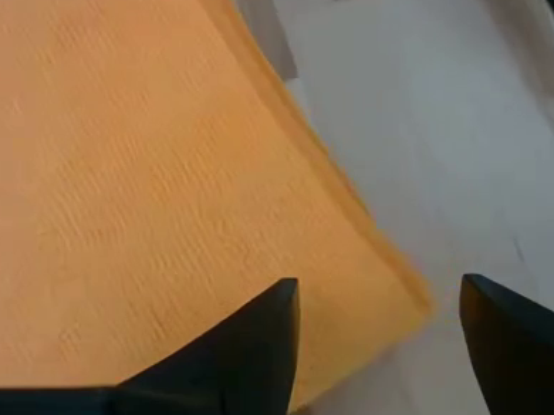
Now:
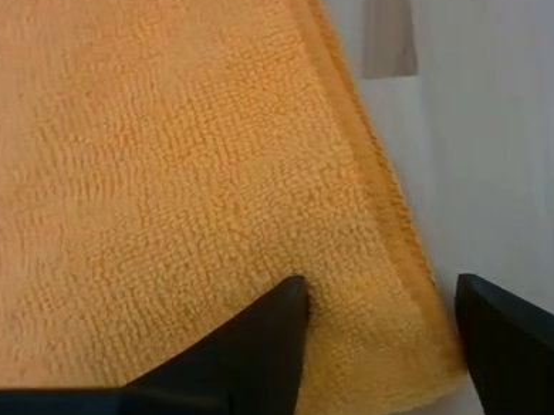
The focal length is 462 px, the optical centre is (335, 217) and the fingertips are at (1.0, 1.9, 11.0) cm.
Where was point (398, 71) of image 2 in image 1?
[285, 75]
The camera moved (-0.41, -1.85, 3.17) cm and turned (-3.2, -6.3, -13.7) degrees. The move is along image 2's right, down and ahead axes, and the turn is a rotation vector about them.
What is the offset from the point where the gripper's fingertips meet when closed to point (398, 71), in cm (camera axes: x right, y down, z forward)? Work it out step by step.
Match in image 1: (285, 75)
Lens distortion: small
Corrected for the turn = (285, 75) rotated by (3.2, 6.3, 13.7) degrees = (374, 45)
Shift in y = 45 - 71 = -26 px
Pixels from centre = 45 - 217 = -172 px
Depth = (focal length * move down - pixels from centre * move ahead) / shift = (462 * (-1.85) - (-172) * 3.17) / (-26) = (-854.7 - (-545.24)) / (-26) = -309.46 / (-26) = 11.9 cm
Right of the camera = (x - centre x) * depth / focal length = (398 - 335) * 11.9 / 462 = 1.6 cm
Down from the camera = (y - centre y) * depth / focal length = (71 - 217) * 11.9 / 462 = -3.8 cm
Offset = (right, down, depth) - fingertips = (1.6, -3.8, 11.9) - (1.0, 1.9, 11.0) = (0.6, -5.7, 0.9) cm
If I closed now, would that point be between the fingertips? no
